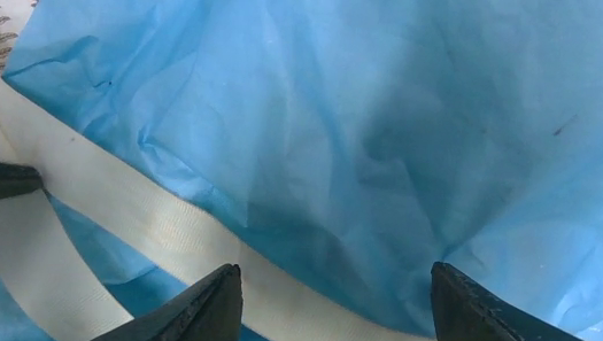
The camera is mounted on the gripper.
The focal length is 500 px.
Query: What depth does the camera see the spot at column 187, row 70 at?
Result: about 14.9 cm
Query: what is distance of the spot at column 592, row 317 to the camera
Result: about 14.2 cm
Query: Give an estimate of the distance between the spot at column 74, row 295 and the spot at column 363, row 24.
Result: about 12.5 cm
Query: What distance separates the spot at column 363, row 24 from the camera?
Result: about 12.9 cm
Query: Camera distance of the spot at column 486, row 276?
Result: about 14.2 cm
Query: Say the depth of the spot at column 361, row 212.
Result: about 13.7 cm
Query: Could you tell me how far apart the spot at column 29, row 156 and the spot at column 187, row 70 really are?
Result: about 7.1 cm
